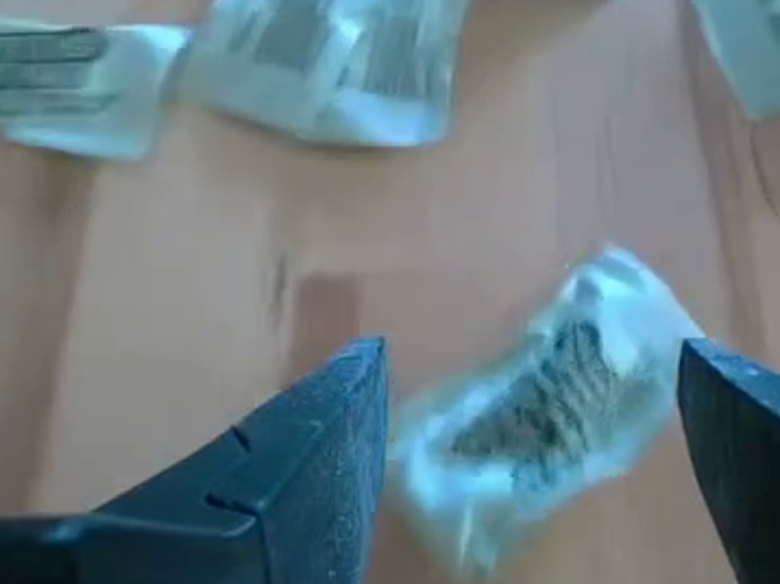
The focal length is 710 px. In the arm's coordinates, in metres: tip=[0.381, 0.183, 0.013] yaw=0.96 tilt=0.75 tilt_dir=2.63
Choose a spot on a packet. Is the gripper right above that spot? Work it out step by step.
Packet: at (539, 426)
Spot straight below the gripper: (541, 389)
Error right in the picture ≈ 0.000 m
Error up in the picture ≈ -0.006 m
Picture right, in the arm's axes = (cos(yaw), sin(yaw)) = (cos(0.96), sin(0.96)) = (0.574, 0.819)
Picture up, in the arm's axes = (-sin(yaw), cos(yaw)) = (-0.819, 0.574)
Move = error right * picture right + error up * picture up = 0.000 * (0.574, 0.819) + (-0.006) * (-0.819, 0.574) = (0.005, -0.003) m
New position = tip + move = (0.381, 0.183) + (0.005, -0.003) = (0.386, 0.180) m
Distance to move = sqrt(0.005^2 + (-0.003)^2) = 0.006 m
Lined up (within 0.02 m)? 0.006 < 0.02, so yes
